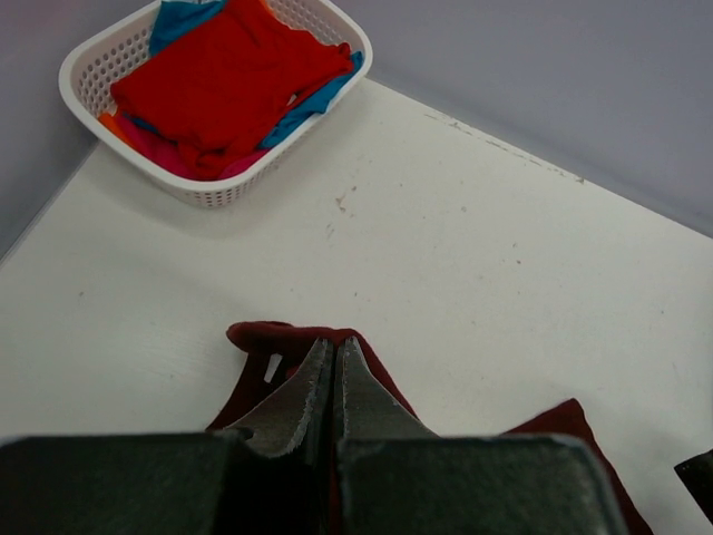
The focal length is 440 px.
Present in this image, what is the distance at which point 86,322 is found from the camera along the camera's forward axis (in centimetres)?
44.7

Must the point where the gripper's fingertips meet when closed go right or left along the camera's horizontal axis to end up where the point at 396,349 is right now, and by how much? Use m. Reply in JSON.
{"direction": "right", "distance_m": 0.047}

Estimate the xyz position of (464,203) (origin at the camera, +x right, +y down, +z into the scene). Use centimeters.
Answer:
(14.6, -9.8, 63.2)

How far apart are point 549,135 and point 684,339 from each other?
1.225ft

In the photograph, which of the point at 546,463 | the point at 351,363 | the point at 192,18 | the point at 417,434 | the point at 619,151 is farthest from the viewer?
the point at 619,151

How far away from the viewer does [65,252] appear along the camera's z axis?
467 millimetres

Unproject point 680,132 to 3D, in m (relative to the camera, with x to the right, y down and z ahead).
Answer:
(0.461, -0.202, 0.625)

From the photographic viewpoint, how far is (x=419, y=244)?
586 millimetres

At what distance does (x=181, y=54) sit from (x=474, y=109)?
1.430 ft

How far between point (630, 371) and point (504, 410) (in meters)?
0.21

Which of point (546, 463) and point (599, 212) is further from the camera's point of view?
point (599, 212)

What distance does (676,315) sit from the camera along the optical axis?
65.8 centimetres

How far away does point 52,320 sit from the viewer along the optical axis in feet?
1.44

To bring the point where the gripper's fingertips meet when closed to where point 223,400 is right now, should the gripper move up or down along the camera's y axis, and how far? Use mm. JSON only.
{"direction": "down", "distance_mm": 111}

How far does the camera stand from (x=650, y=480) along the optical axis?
54.4 centimetres

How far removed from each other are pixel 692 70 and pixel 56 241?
79.2 cm

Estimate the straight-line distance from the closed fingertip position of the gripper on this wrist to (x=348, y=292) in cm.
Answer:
38.6

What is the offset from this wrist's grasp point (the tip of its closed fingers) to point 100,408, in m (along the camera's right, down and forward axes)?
(-0.250, 0.110, 0.274)

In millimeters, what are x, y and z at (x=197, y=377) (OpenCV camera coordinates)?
(-175, 112, 455)

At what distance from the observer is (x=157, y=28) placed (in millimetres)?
519

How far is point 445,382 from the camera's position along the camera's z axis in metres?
0.52

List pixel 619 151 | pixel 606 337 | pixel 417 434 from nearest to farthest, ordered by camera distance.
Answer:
1. pixel 417 434
2. pixel 606 337
3. pixel 619 151

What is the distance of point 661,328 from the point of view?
2.104ft

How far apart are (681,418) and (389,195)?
506 millimetres

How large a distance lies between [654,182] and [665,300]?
0.20 m

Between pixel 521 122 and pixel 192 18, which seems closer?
pixel 192 18

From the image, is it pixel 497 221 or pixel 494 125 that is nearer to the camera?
pixel 497 221
